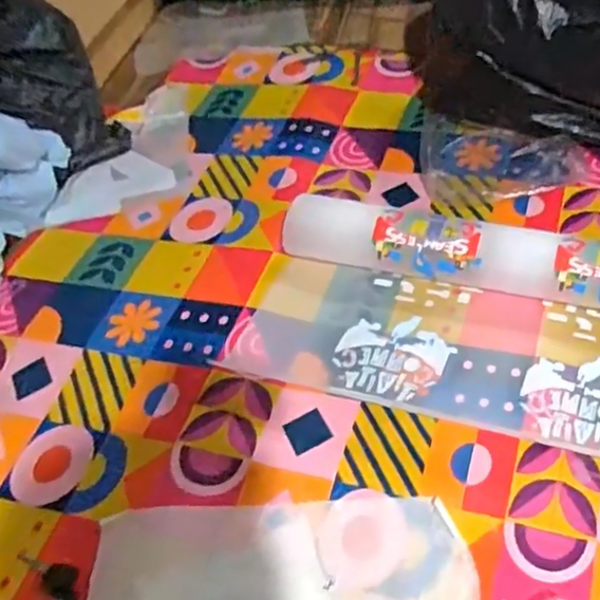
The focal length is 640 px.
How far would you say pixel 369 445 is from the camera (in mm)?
768

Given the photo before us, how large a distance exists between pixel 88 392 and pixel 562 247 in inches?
26.52

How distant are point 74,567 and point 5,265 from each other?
1.815 ft

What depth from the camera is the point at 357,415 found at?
0.799m

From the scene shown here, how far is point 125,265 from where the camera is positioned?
1083mm

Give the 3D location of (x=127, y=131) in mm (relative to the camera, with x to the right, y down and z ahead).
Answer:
(-302, -302, 1304)

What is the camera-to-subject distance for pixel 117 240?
3.706 ft

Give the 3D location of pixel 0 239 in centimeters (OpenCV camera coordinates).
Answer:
(-46.1, -8.7, 114.5)

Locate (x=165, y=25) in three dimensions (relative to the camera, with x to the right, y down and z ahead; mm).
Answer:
(-285, -614, 1617)

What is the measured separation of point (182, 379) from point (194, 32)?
991mm

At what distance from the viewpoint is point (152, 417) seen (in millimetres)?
877

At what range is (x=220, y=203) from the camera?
1149 mm

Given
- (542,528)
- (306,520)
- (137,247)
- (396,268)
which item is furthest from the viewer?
(137,247)

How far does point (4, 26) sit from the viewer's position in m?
1.226

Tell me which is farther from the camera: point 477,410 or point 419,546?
point 477,410

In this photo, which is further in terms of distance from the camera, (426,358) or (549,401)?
(426,358)

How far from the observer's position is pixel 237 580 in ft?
2.313

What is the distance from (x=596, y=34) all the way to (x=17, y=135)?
90.5 cm

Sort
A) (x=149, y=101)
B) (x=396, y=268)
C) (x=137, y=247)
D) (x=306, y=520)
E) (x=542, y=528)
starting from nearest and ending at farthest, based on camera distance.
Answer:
(x=542, y=528) < (x=306, y=520) < (x=396, y=268) < (x=137, y=247) < (x=149, y=101)

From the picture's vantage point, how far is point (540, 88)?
0.990m

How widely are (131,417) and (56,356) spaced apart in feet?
0.574

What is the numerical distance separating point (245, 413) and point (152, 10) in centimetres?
114.3

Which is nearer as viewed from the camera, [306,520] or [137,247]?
[306,520]
